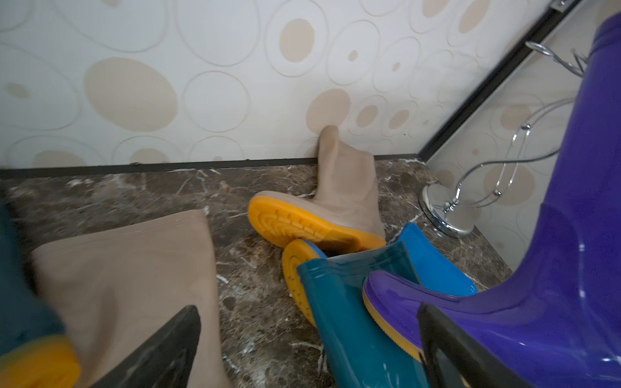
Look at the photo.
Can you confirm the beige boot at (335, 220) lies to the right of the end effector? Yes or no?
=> yes
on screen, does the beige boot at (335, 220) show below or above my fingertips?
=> above
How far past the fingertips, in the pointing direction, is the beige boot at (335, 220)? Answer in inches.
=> 8.5 in
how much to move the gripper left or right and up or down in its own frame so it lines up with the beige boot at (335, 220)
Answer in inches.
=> 1.6 in right and 3.8 in down
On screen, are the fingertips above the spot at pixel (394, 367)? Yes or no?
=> yes
